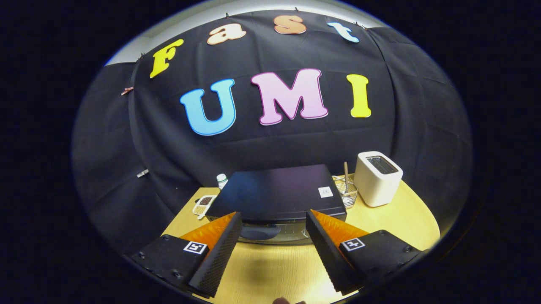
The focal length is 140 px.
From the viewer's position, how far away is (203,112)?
687 mm

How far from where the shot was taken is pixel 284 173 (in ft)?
1.321

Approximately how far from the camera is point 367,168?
404 millimetres

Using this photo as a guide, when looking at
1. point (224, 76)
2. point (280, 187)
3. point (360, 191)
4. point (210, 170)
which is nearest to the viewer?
point (280, 187)

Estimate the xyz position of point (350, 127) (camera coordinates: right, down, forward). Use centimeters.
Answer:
(45.9, -21.0, 73.1)

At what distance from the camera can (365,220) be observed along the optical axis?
0.336 m

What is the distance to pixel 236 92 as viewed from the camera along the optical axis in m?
0.651

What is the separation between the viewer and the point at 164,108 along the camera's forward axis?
643mm

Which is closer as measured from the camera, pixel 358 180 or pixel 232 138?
pixel 358 180

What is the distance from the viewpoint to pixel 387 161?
0.391 metres

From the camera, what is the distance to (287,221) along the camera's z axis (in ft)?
0.806

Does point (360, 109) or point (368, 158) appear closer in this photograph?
point (368, 158)

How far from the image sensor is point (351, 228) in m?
0.093

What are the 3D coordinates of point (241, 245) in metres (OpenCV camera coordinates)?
(-0.103, 0.316, 0.344)

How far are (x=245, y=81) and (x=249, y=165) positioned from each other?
1.856ft

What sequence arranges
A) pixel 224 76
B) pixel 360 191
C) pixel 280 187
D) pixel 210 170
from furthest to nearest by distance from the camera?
pixel 210 170 > pixel 224 76 > pixel 360 191 > pixel 280 187

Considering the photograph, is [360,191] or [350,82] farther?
[350,82]

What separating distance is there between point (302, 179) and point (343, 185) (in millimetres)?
267

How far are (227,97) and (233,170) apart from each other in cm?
50.5

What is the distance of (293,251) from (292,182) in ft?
0.775

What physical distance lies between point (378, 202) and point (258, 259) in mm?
436

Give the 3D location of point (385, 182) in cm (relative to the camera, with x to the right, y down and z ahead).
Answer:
(33.7, 8.6, 31.6)

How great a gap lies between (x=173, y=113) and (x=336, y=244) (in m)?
0.998
